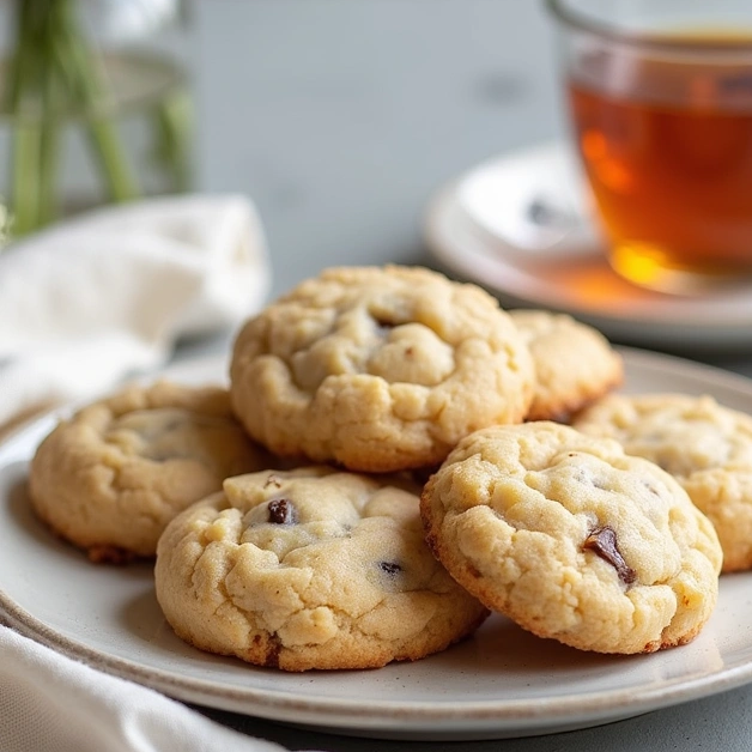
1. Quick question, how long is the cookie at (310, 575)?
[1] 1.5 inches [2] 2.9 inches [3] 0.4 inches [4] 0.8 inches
2
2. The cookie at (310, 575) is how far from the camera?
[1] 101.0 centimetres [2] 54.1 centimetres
2
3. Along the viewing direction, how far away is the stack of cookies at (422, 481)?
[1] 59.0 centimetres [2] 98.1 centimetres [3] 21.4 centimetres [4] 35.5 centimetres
1
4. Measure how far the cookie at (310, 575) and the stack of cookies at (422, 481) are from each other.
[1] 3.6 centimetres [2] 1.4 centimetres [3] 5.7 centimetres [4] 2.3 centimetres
3
